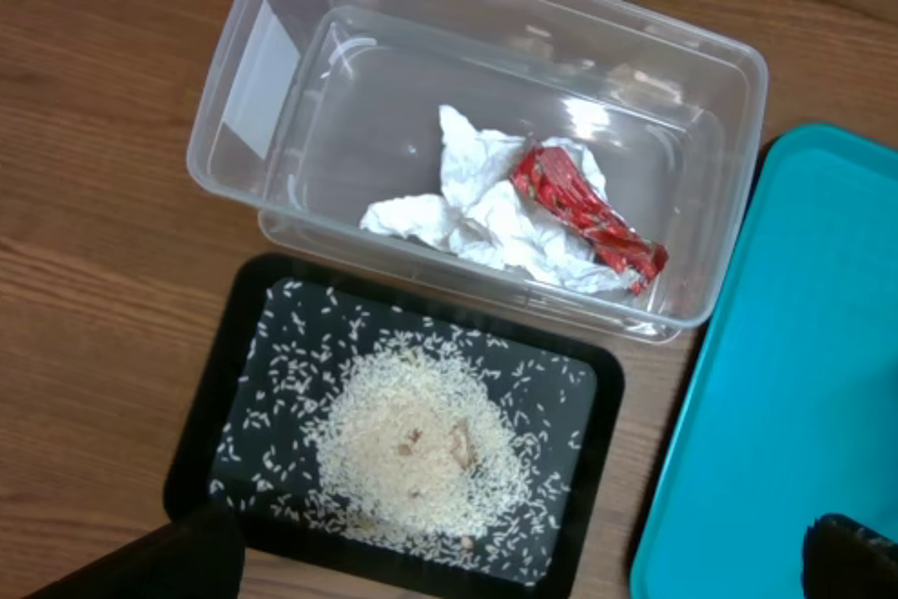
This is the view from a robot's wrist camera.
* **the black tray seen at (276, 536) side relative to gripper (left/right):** left
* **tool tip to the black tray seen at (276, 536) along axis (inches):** 9
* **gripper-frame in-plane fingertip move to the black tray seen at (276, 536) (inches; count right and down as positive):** -7, 9
